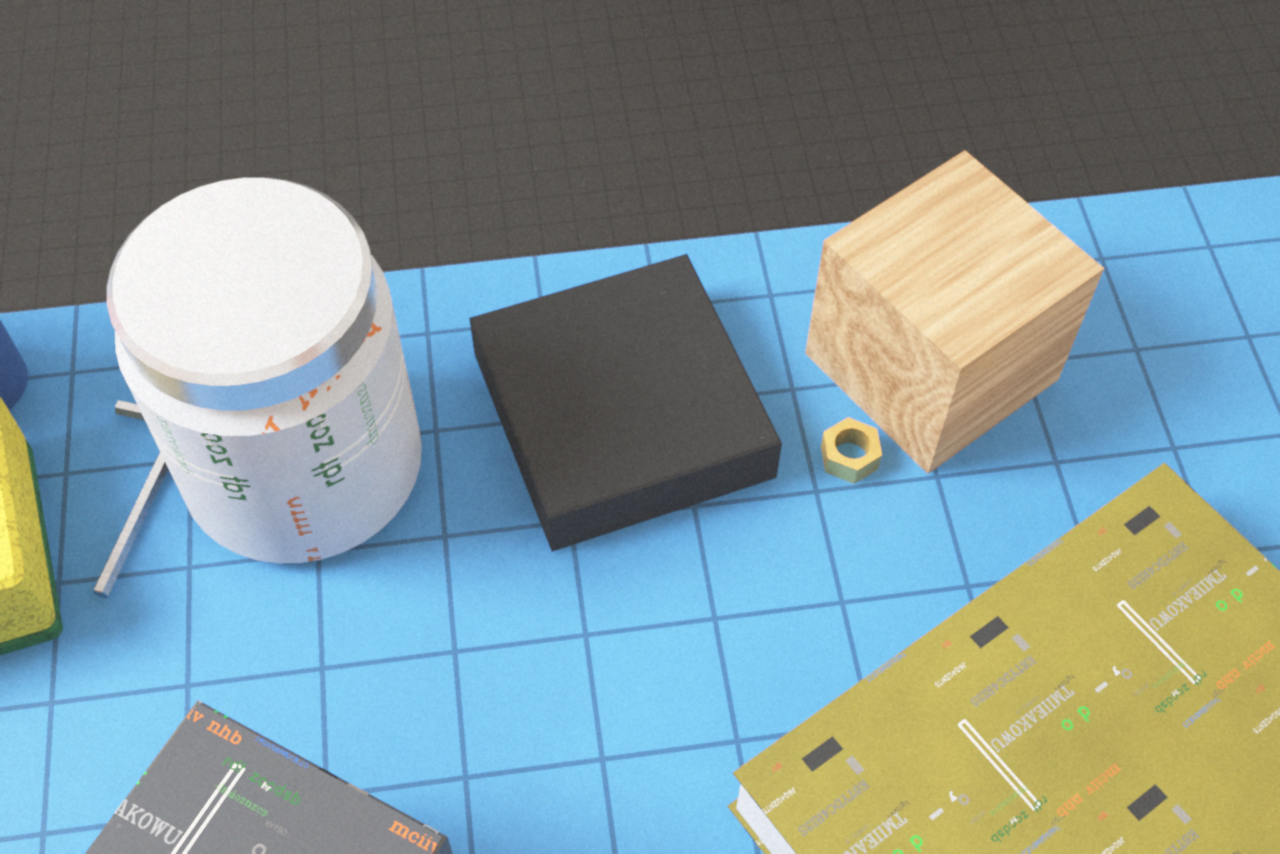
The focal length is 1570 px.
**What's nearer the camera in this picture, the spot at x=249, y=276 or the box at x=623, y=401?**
spot at x=249, y=276

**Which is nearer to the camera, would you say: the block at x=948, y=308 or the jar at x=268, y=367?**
jar

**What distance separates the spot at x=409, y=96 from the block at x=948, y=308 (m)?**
1.333

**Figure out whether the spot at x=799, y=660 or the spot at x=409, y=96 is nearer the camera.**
spot at x=799, y=660

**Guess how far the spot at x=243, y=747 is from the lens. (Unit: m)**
0.338

